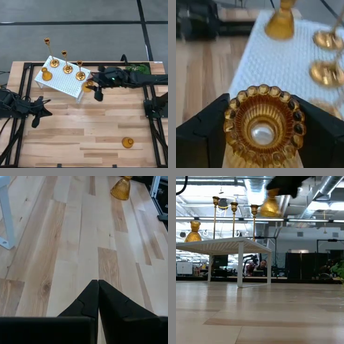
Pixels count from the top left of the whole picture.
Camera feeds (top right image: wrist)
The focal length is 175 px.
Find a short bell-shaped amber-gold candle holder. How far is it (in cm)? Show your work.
Location: (262, 126)
Opposite edges: (224, 126), (304, 126)
Span in pixels = 304 - 224 = 80 px
Actual span: about 3.7 cm
Distance = focal length * actual span / span in pixels = 175 * 3.7 / 80 = 8.1 cm
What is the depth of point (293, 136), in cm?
8.0
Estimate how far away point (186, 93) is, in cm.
43.8
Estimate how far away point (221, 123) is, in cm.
7.9
